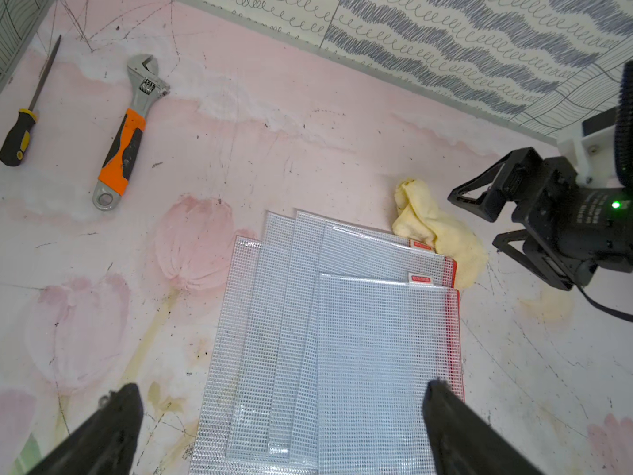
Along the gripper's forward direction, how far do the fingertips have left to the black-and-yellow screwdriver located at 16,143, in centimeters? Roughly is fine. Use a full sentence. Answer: Counting only the direction the gripper points, the black-and-yellow screwdriver located at 16,143 is ahead of the jaw tips by 24 cm.
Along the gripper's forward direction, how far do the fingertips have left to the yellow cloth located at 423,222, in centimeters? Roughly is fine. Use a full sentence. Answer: Counting only the direction the gripper points, the yellow cloth located at 423,222 is ahead of the jaw tips by 28 cm.
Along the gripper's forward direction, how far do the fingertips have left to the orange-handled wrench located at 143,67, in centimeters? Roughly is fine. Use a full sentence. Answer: Counting only the direction the gripper points, the orange-handled wrench located at 143,67 is ahead of the jaw tips by 35 cm.
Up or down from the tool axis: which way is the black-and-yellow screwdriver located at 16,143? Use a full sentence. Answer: To aim directly at the black-and-yellow screwdriver located at 16,143, the end effector must shift, in its own frame, up.
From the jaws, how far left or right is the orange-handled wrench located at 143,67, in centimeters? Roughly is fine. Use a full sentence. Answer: I need to move sideways to line up with the orange-handled wrench located at 143,67, and the move is 17 cm left.
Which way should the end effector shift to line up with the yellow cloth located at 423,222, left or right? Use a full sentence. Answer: From the hand's current position, the yellow cloth located at 423,222 is to the right.
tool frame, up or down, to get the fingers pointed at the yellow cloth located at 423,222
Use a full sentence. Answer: For pointing at the yellow cloth located at 423,222, the required vertical shift in gripper coordinates is down.
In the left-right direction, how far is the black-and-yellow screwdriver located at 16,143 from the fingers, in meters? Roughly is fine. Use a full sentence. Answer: Taken left-right from the claw, the black-and-yellow screwdriver located at 16,143 is located 0.27 m left.
